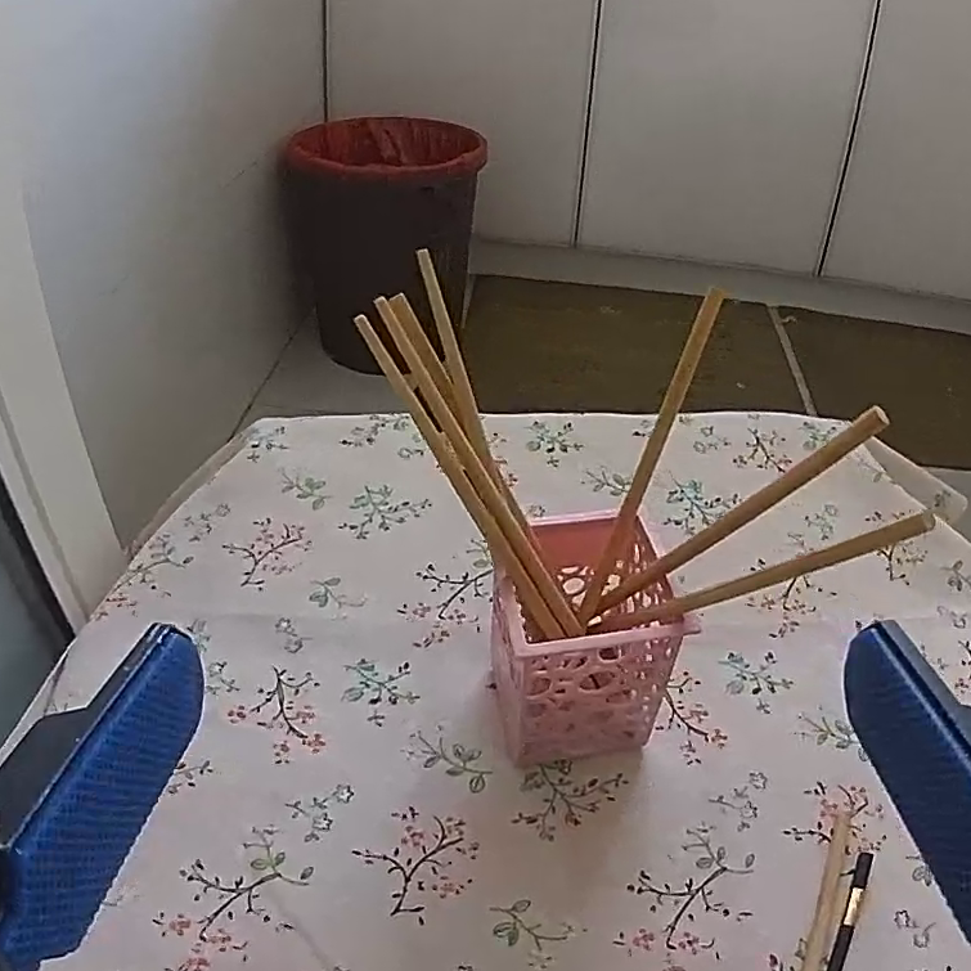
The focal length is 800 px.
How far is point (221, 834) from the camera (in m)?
0.311
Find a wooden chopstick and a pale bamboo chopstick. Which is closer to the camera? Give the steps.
Wooden chopstick: at (432, 435), depth ≈ 30.4 cm
Pale bamboo chopstick: at (710, 308), depth ≈ 34.6 cm
Depths: 30.4 < 34.6
Closer to the camera: wooden chopstick
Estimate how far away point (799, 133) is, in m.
1.096
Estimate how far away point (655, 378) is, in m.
1.105
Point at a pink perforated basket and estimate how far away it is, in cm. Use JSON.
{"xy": [589, 696], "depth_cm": 33.4}
